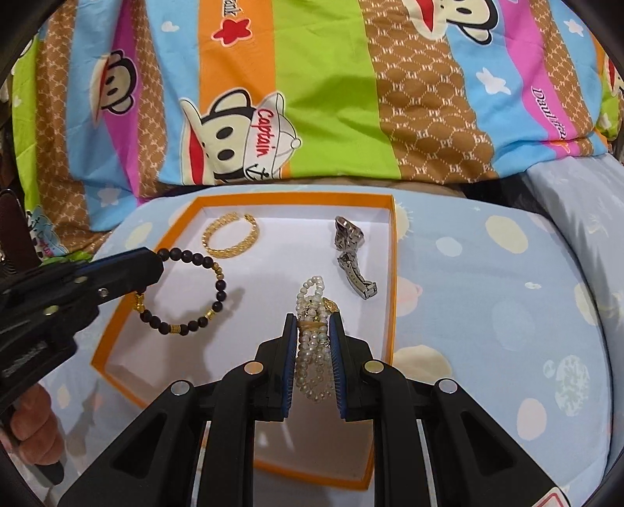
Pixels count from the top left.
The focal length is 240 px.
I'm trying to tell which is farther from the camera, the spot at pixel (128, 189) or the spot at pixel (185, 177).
The spot at pixel (128, 189)
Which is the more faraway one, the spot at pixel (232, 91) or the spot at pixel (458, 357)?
The spot at pixel (232, 91)
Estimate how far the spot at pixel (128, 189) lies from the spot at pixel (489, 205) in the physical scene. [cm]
About 68.2 cm
